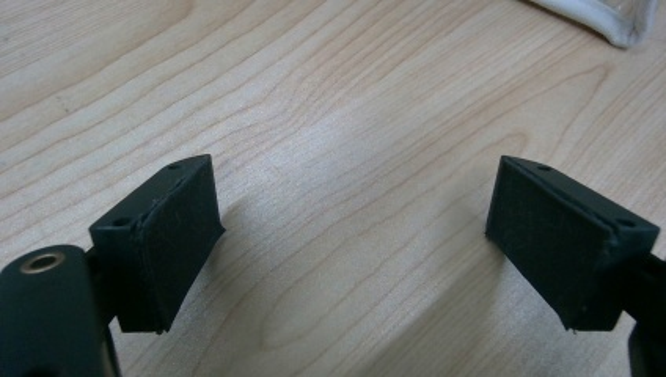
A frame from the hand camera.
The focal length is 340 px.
The depth gap between pixel [153, 308] and the farther pixel [498, 62] is 0.066m.
The real-world distance between pixel [407, 258] and pixel [592, 217] is approximately 0.048m.
Of pixel [407, 258] and pixel [592, 217], the shallower in depth is pixel [592, 217].
Looking at pixel [332, 36] and pixel [214, 330], what sits nearer the lens is pixel [214, 330].
In camera coordinates, pixel [523, 291] has a depth of 0.097m.
